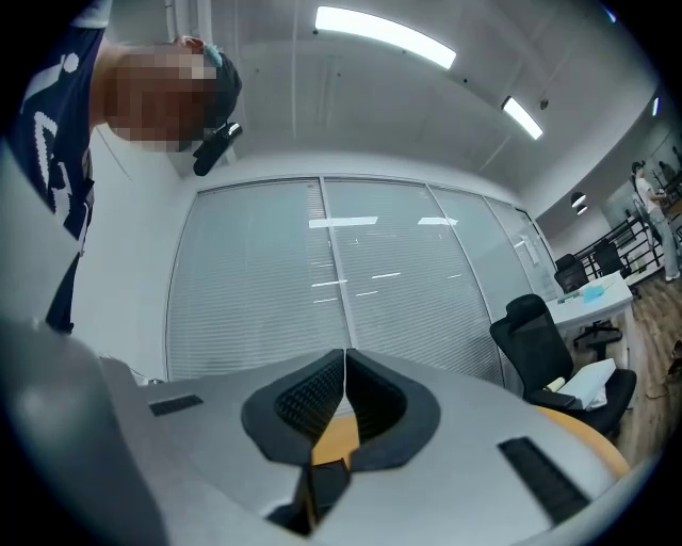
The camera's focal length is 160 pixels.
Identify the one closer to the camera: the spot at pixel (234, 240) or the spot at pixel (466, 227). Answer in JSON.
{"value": "spot at pixel (234, 240)"}
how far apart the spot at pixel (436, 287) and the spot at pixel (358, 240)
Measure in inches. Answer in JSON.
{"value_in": 24.8}
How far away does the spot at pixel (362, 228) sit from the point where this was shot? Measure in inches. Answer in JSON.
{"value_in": 43.5}
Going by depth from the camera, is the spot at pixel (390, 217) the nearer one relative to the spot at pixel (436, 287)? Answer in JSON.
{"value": false}
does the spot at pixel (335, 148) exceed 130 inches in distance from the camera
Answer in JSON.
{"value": false}
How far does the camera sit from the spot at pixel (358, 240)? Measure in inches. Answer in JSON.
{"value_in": 41.7}
